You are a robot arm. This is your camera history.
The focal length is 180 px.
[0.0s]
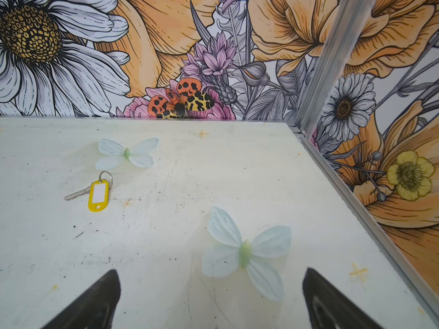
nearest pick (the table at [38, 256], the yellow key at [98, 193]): the table
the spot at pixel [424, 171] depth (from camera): 26.2 cm
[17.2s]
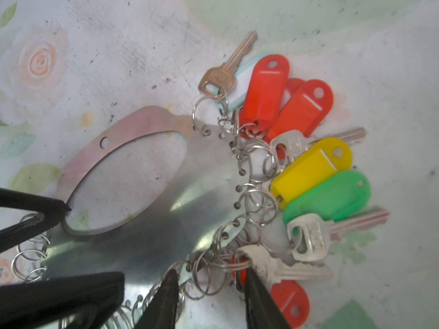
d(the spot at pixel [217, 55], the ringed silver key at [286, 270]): 14.0 cm
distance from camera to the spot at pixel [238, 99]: 12.8 cm
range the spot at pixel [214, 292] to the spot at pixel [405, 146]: 13.3 cm
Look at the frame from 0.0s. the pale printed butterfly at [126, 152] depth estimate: 31.3 cm
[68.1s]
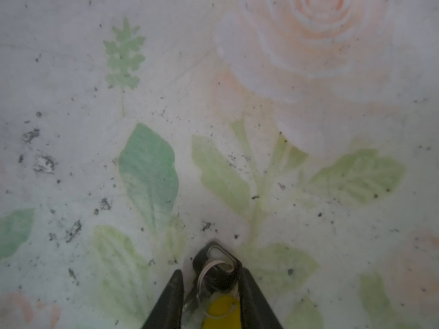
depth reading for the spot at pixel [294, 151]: 10.4 cm
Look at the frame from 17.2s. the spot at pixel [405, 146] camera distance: 10.6 cm
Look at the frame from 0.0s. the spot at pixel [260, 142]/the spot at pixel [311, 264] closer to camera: the spot at pixel [311, 264]
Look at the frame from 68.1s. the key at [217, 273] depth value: 9.6 cm
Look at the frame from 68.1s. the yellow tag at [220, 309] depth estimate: 9.5 cm
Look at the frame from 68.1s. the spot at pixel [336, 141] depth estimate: 10.7 cm
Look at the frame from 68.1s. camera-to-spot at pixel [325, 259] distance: 10.4 cm
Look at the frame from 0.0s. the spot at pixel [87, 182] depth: 25.7 cm
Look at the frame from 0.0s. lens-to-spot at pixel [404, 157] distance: 28.5 cm
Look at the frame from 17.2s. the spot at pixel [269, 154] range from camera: 11.8 cm
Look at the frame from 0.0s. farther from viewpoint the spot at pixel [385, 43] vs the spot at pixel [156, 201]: the spot at pixel [385, 43]
